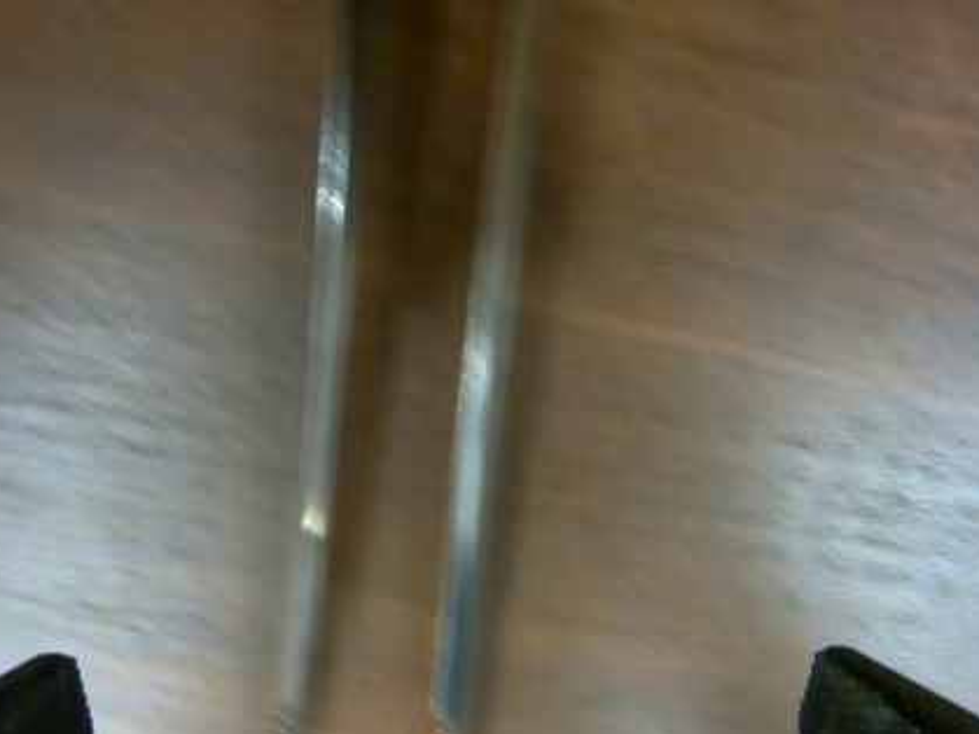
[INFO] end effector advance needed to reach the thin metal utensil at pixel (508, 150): 4.6 cm.
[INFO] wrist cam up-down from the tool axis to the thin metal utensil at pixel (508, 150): 5.9 cm up.
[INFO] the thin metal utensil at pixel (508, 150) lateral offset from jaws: 0.9 cm to the right.
